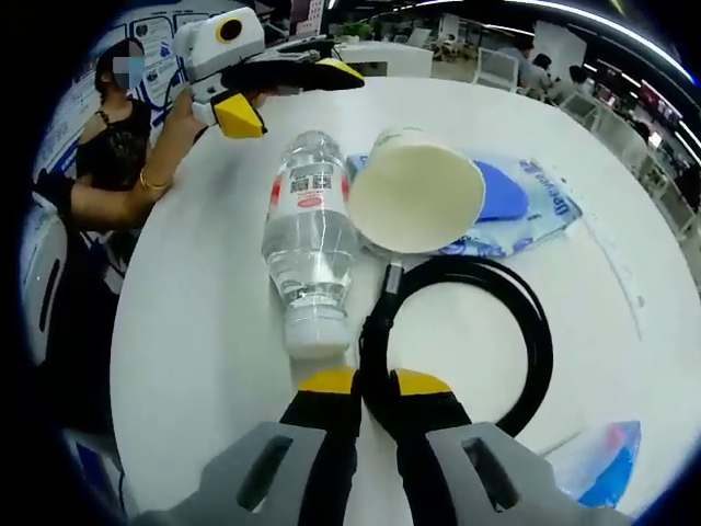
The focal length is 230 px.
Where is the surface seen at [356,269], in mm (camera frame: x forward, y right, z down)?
(169, -9, 2)

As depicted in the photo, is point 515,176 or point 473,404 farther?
point 515,176

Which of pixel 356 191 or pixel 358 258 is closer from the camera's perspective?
pixel 356 191

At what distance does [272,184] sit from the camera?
228 mm

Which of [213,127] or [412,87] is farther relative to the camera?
[412,87]

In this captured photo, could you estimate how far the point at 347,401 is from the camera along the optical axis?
8.0cm

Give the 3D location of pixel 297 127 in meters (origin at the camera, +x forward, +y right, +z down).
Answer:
(0.309, -0.113, -0.219)

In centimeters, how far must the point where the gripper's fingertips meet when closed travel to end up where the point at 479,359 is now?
6.1

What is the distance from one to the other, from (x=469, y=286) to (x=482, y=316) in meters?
0.02

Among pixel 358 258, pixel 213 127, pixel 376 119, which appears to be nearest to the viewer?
pixel 358 258

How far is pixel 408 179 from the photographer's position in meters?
0.11

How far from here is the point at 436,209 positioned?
0.12 m

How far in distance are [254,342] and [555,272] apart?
25.5 centimetres

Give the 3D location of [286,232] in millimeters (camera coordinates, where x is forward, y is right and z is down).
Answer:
(121, -45, -18)

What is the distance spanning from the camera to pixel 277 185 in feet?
0.46

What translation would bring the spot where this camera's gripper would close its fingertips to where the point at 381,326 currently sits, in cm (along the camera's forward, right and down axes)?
(0.9, -0.3, -1.9)

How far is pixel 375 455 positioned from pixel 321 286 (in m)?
0.10

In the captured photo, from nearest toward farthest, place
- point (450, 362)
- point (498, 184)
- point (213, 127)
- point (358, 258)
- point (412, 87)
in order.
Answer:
point (450, 362) → point (358, 258) → point (498, 184) → point (213, 127) → point (412, 87)

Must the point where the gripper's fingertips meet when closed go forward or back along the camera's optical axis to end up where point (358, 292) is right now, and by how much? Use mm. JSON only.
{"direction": "forward", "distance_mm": 32}

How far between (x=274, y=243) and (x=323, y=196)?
0.04 metres

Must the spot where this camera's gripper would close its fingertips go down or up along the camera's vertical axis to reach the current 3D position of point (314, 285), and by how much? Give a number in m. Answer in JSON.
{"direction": "up", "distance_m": 0.046}

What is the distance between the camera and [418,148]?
0.320 feet

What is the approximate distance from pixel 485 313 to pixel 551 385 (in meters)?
0.08

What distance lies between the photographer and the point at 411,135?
11.2cm

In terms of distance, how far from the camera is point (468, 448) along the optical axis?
2.01 inches

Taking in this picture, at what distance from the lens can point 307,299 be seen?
0.11 meters

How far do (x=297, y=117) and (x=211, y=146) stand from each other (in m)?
0.17
